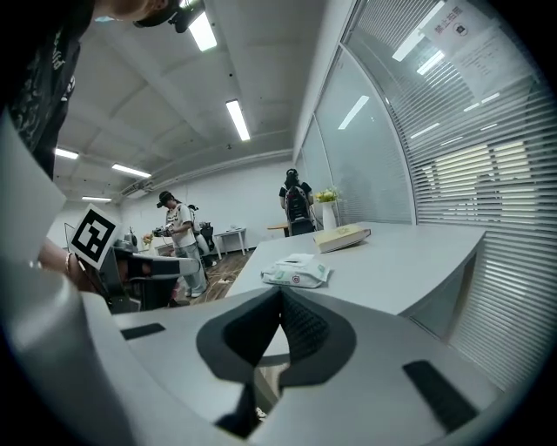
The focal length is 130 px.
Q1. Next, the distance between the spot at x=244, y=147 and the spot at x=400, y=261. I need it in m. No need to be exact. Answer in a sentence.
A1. A straight line from the spot at x=244, y=147 to the spot at x=400, y=261 would be 4.62 m long.

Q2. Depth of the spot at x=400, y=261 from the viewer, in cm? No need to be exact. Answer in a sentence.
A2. The spot at x=400, y=261 sits 30 cm from the camera.

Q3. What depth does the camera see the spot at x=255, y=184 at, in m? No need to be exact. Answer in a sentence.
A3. The camera is separated from the spot at x=255, y=184 by 4.13 m.

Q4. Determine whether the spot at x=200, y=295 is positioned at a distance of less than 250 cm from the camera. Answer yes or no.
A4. yes

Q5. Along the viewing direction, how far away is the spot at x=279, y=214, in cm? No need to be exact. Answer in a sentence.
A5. Looking through the camera, the spot at x=279, y=214 is about 417 cm away.

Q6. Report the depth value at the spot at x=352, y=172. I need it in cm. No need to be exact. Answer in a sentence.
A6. From the lens, the spot at x=352, y=172 is about 121 cm away.

